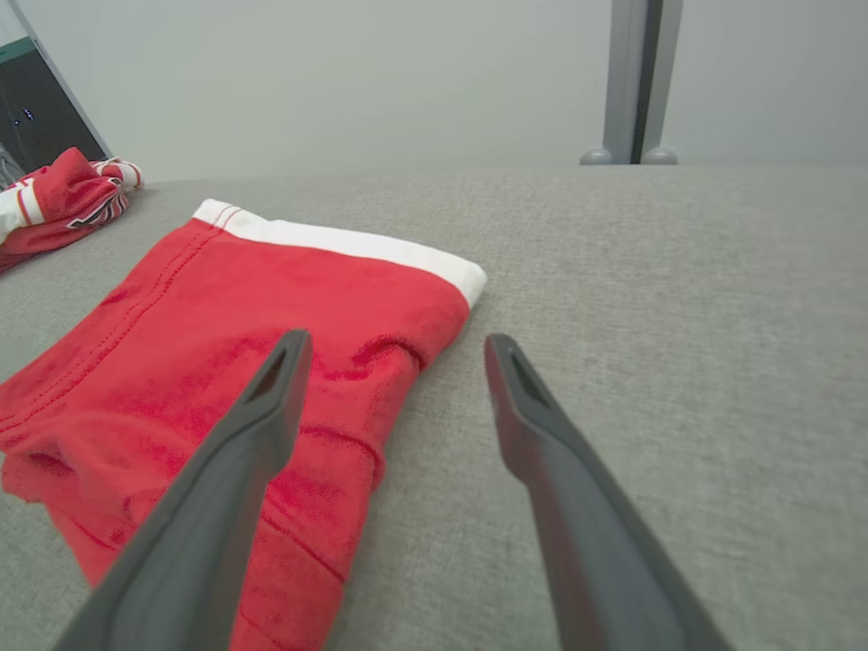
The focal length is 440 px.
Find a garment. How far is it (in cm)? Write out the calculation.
Location: (65, 200)
Endpoints: (13, 185), (51, 249)
Span in pixels = √((51 - 13)² + (249 - 185)²) = 74 px
True span ≈ 5.8 cm
Distance = focal length × true span / span in pixels = 440 × 5.8 / 74 = 34.5 cm
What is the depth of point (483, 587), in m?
0.120
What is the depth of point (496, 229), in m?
0.249
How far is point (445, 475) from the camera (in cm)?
14.5
